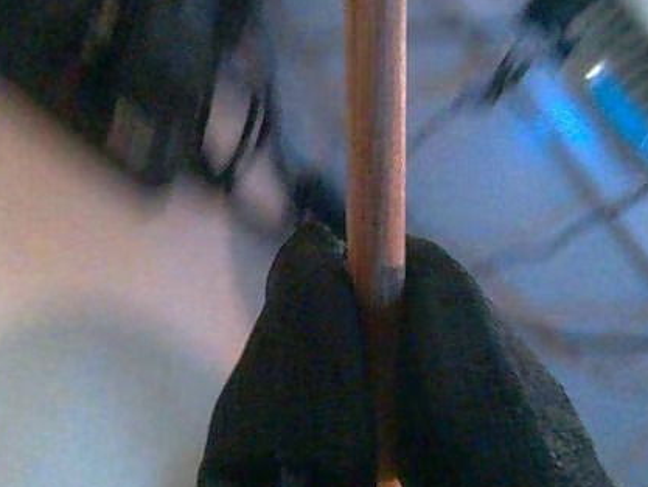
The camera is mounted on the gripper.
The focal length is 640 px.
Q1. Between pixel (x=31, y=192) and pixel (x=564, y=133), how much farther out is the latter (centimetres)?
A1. 23.6

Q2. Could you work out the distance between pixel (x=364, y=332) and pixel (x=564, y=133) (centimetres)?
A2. 46.5

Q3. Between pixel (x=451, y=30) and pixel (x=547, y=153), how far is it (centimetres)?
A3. 12.6

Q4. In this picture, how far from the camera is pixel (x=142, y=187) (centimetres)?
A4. 33.3

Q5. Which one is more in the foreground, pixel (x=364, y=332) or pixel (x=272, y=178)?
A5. pixel (x=364, y=332)

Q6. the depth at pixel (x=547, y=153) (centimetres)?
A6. 50.8

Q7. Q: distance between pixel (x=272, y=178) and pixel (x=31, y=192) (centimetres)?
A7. 26.2

